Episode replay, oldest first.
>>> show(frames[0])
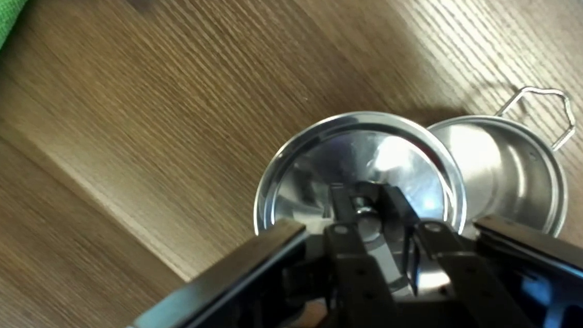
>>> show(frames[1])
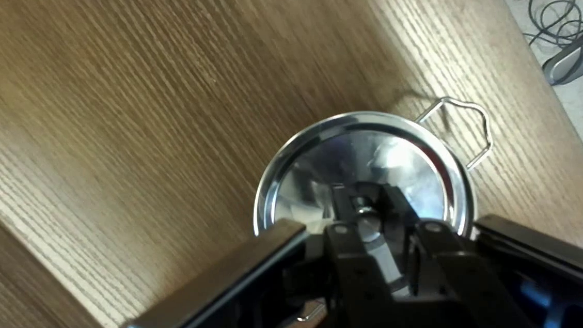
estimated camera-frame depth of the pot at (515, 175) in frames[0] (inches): 8.8
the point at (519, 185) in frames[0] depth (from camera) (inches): 8.8
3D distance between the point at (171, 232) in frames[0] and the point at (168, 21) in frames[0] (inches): 5.3
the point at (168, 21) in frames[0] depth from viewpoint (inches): 8.8
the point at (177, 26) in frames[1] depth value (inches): 7.8
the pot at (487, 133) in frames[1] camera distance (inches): 8.1
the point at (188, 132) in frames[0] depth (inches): 9.5
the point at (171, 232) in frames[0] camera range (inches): 10.2
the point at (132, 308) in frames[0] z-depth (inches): 11.0
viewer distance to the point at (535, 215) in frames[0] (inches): 8.6
